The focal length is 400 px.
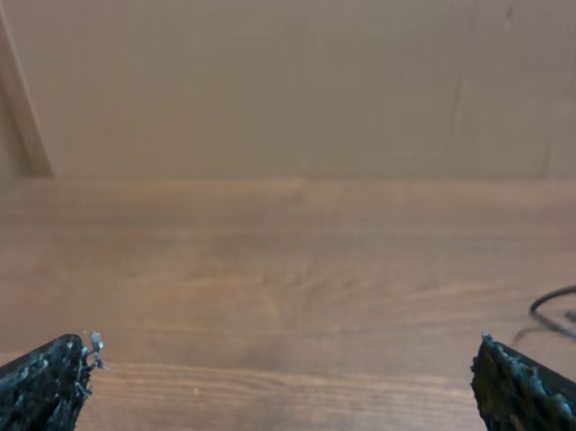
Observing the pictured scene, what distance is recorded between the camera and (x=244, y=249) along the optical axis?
1.602 feet

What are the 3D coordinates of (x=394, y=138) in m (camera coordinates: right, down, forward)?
(0.161, -0.117, 0.610)

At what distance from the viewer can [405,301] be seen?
39.9 cm

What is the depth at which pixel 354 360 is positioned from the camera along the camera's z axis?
34.1cm

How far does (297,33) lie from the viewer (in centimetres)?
55.1

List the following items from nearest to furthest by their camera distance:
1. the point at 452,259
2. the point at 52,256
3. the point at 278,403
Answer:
the point at 278,403
the point at 452,259
the point at 52,256

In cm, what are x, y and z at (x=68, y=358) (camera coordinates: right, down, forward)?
(-4.8, 3.2, 8.7)

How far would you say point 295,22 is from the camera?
1.785ft

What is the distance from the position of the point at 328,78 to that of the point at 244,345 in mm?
393

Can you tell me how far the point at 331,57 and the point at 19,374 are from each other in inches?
22.08

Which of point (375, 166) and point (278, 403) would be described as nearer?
point (278, 403)

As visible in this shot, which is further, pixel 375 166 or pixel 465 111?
pixel 375 166

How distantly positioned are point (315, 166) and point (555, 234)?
0.339m

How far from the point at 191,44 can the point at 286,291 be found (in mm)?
383

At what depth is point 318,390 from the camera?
318mm

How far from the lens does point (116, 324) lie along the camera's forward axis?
0.391m

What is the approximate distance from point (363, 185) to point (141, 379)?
0.415 m

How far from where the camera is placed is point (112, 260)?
1.582ft

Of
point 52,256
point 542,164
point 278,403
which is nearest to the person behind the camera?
point 278,403

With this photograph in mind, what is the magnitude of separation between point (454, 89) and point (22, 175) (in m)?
0.736

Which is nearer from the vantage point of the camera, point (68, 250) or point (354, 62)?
point (68, 250)

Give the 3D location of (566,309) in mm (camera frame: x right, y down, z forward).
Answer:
(263, 89, 377)

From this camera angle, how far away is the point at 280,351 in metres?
0.354
